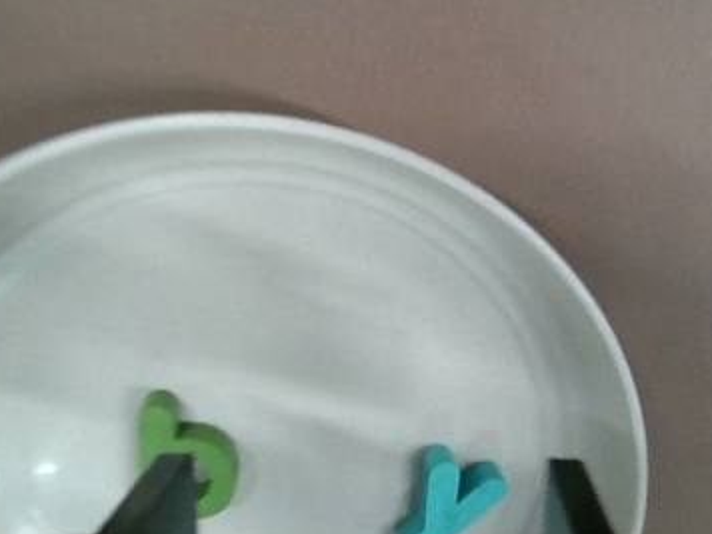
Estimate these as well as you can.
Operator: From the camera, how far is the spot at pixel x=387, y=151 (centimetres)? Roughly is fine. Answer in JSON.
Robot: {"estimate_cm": 17}
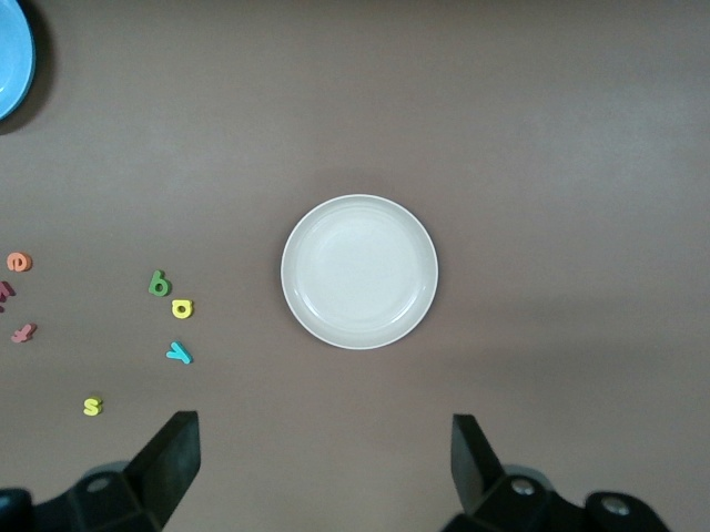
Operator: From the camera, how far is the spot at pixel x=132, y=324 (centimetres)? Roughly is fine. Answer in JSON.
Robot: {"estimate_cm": 58}
